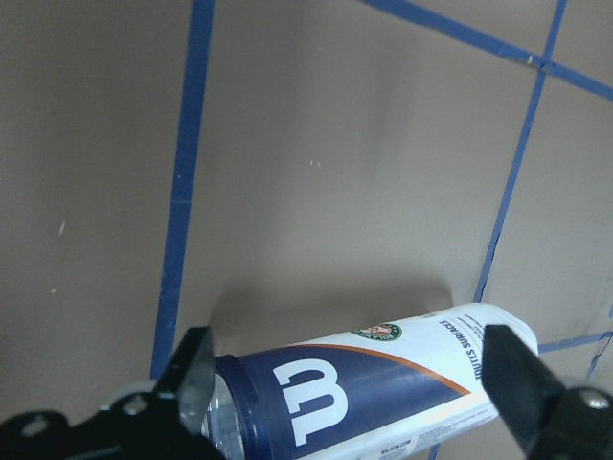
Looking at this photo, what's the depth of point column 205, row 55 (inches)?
7.8 inches.

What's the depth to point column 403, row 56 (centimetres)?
25.3 centimetres.

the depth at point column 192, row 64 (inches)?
7.8 inches.

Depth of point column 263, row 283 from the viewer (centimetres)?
24.8 centimetres.

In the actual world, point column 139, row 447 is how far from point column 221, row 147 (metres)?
0.153 metres.

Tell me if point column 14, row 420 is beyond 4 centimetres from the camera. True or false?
True.

